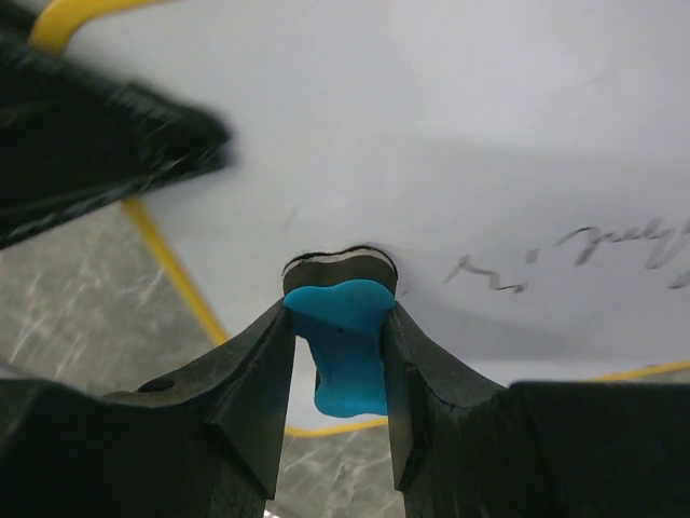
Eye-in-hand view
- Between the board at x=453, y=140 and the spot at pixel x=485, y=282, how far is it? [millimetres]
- About 61 mm apart.
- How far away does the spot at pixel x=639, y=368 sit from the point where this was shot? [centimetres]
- 20.9 cm.
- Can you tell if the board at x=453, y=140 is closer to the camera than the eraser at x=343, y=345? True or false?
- true
